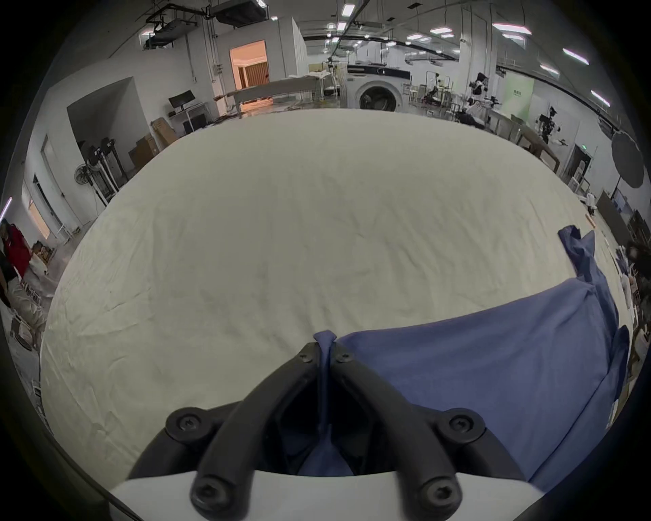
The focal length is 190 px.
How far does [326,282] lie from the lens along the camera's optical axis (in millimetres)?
150

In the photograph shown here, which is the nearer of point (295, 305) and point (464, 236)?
point (295, 305)

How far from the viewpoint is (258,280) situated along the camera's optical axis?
15.2 centimetres

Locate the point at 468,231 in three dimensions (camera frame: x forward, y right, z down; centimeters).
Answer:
(17.7, 16.1, -3.4)

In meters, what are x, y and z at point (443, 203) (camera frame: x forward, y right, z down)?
(0.207, 0.148, -0.072)

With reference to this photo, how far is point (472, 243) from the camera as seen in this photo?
0.168 meters

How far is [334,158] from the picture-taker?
28.5 centimetres

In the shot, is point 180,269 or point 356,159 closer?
point 180,269

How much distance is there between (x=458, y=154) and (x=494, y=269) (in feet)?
1.092

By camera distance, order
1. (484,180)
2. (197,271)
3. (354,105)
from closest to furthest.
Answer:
(197,271), (484,180), (354,105)

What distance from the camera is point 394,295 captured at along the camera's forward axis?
5.56 inches

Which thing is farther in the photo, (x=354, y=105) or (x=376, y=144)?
(x=354, y=105)

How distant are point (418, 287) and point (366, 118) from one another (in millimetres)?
584

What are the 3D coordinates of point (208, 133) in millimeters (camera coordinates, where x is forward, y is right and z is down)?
(539, -448, -488)

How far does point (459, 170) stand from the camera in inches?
10.74

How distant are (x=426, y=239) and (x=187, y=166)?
0.497 m

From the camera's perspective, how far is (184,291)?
0.480 feet

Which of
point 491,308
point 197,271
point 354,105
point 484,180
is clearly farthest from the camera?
point 354,105

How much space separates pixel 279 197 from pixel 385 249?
14.0 centimetres

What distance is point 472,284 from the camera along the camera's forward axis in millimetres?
142

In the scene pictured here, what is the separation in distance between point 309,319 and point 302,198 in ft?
0.472

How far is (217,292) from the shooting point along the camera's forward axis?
146 mm

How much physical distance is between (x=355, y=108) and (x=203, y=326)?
1952mm
